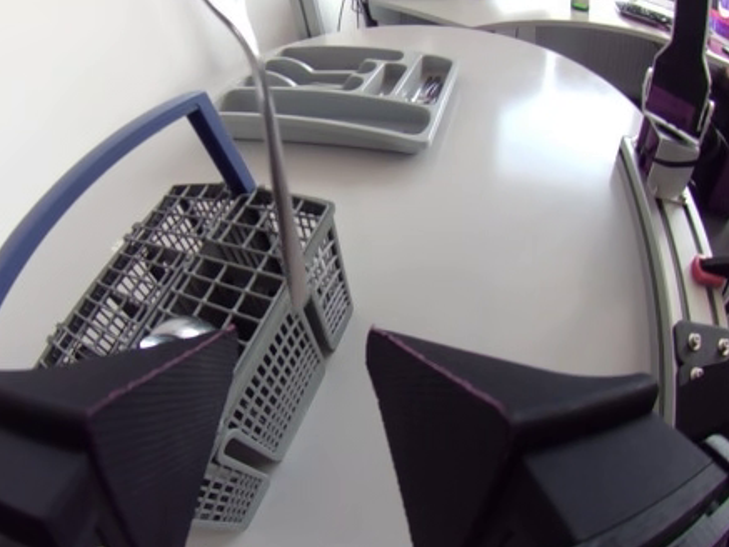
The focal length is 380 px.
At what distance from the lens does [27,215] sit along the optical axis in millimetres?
112

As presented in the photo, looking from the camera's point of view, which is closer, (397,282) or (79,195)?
(79,195)

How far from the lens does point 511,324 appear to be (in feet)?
0.989

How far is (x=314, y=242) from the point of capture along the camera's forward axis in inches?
8.75

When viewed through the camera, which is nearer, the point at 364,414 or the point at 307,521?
the point at 307,521

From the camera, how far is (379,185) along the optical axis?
1.405ft

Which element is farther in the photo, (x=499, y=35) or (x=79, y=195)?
(x=499, y=35)

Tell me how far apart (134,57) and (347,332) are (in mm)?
765

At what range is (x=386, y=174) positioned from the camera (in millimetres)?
441

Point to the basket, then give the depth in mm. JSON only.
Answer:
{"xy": [277, 371], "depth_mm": 216}

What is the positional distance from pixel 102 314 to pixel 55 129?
1.877ft

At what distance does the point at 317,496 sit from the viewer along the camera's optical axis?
23.4 centimetres

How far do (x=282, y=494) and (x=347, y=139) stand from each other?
40.7cm

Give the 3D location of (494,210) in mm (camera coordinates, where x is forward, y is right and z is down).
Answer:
(383, 140, -63)

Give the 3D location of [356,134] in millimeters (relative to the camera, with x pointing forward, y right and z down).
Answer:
(445, -7, -171)

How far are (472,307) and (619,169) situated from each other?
0.984 feet

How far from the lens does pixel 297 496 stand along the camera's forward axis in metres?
0.235

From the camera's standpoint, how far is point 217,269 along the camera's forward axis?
0.224 metres
